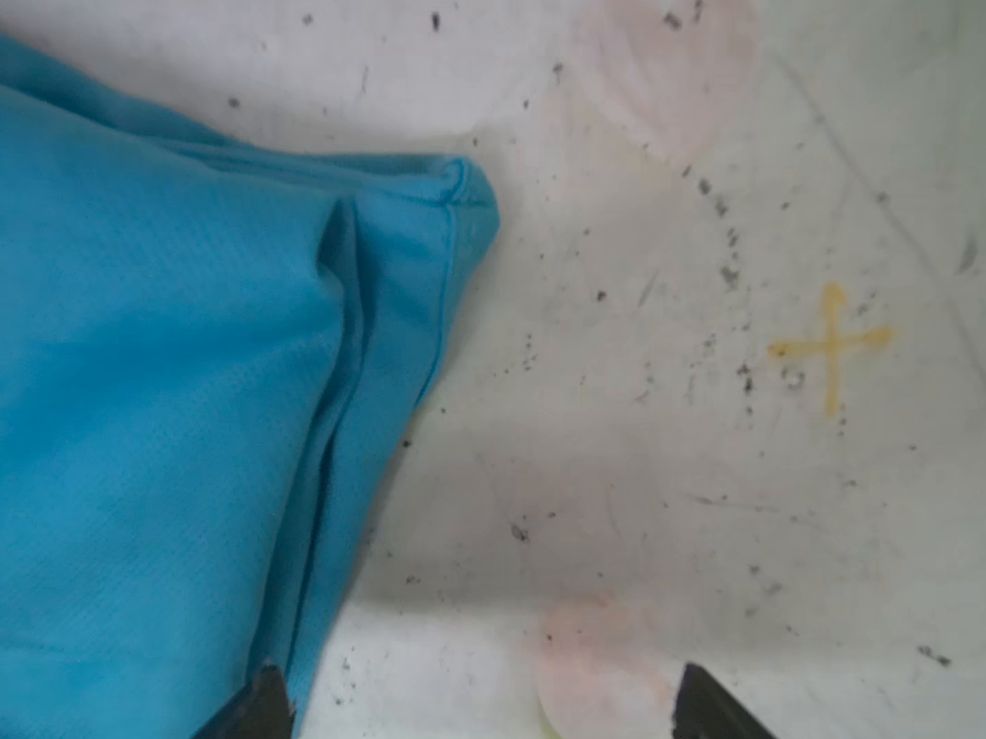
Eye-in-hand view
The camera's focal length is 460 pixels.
up or down, gripper frame, gripper line to the cloth located at (142,312), how far
Answer in centimetres.
Answer:
up: 6.8
Do you need to move left to be aligned with the cloth located at (142,312)?
Answer:
Yes.
How much farther forward along the tool axis is the cloth located at (142,312) than the fingertips? Answer in centimetres. Just the number.
Answer:
1.9
